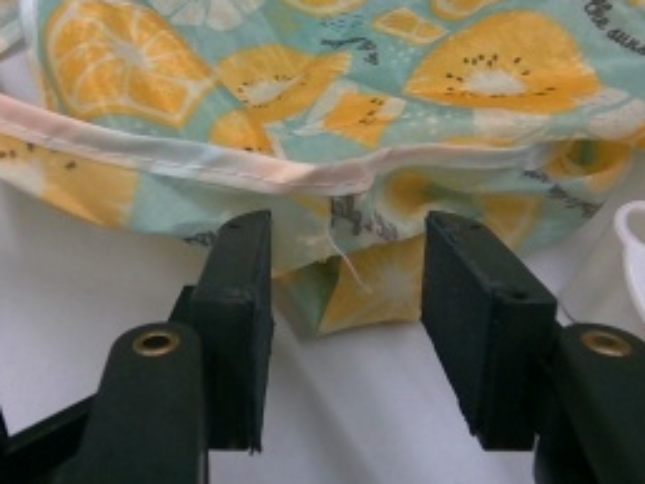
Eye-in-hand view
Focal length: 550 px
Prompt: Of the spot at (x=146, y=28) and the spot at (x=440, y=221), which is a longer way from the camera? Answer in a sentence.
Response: In terms of distance to the camera, between the spot at (x=146, y=28) and the spot at (x=440, y=221) the larger belongs to the spot at (x=146, y=28).

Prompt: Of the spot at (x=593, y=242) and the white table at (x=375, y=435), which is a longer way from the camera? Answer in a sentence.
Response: In terms of distance to the camera, between the spot at (x=593, y=242) and the white table at (x=375, y=435) the larger belongs to the spot at (x=593, y=242).

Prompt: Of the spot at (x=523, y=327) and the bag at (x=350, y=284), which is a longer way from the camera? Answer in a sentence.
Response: In terms of distance to the camera, between the spot at (x=523, y=327) and the bag at (x=350, y=284) the larger belongs to the bag at (x=350, y=284).

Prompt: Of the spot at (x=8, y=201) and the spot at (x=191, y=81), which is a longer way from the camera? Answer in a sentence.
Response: In terms of distance to the camera, between the spot at (x=8, y=201) and the spot at (x=191, y=81) the larger belongs to the spot at (x=8, y=201).

